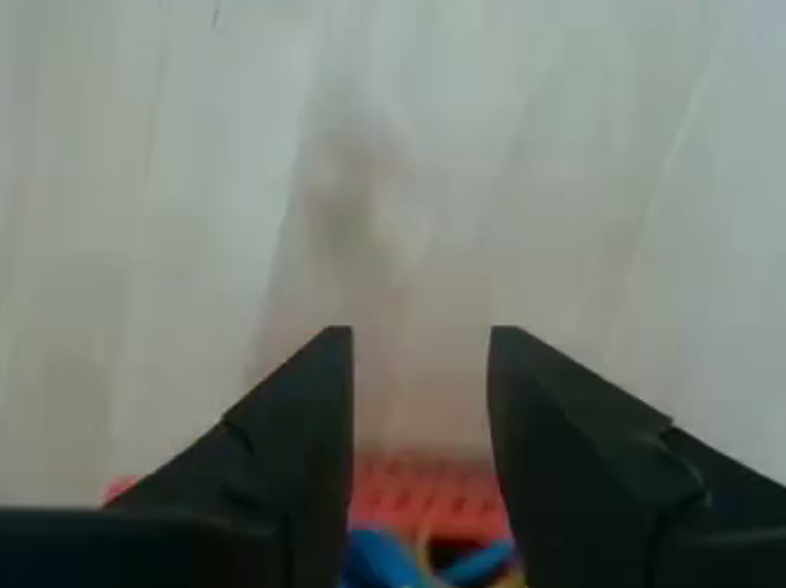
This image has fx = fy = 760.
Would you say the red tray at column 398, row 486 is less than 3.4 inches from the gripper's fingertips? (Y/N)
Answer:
N.
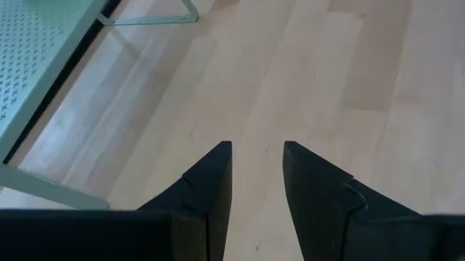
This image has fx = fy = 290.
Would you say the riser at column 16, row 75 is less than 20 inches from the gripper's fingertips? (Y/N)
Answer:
Y.
